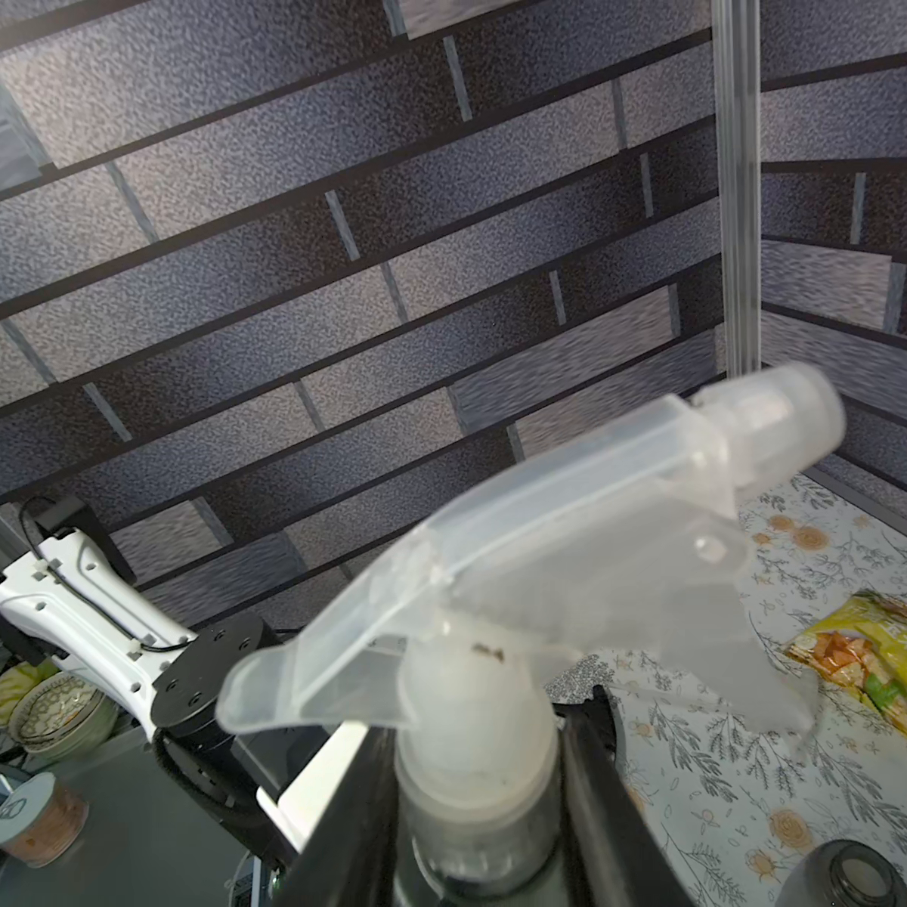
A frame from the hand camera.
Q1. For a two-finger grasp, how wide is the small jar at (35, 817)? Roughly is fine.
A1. 9 centimetres.

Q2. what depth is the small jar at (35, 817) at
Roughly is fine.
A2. 60 centimetres.

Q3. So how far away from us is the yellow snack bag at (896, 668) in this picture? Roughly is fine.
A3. 47 centimetres.

